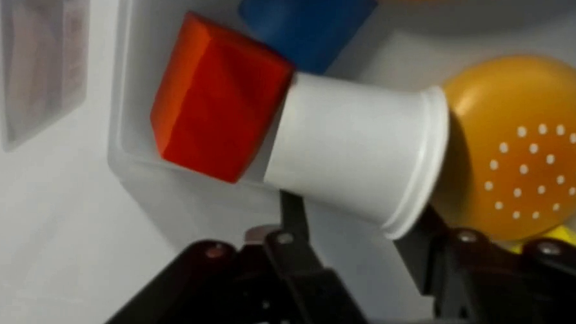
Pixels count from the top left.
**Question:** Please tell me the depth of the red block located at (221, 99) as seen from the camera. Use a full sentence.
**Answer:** The distance between the lens and the red block located at (221, 99) is 5.1 inches.

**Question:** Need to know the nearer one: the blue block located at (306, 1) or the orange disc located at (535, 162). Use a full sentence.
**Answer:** Of the blue block located at (306, 1) and the orange disc located at (535, 162), the shallower in depth is the blue block.

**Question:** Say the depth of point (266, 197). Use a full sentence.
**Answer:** From where the picture was taken, point (266, 197) is about 7.4 inches away.

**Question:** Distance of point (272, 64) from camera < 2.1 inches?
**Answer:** No

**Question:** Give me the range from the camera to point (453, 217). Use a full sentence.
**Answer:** The scene depth at point (453, 217) is 6.9 inches.

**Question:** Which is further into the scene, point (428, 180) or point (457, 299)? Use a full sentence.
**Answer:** Checking point (428, 180) against point (457, 299), the farther from the camera turns out to be point (428, 180).

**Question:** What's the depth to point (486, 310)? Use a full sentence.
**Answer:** The camera is separated from point (486, 310) by 3.7 inches.

